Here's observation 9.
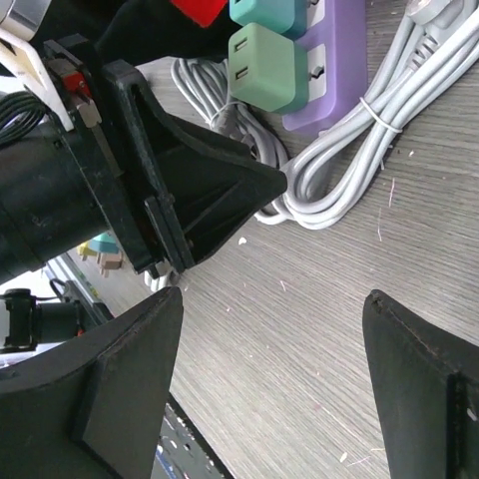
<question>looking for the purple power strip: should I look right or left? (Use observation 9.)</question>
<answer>right</answer>
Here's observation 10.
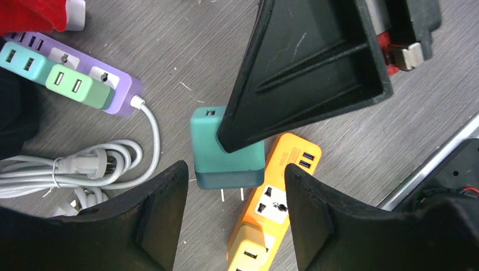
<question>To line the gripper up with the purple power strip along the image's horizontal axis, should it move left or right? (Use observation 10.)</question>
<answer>left</answer>
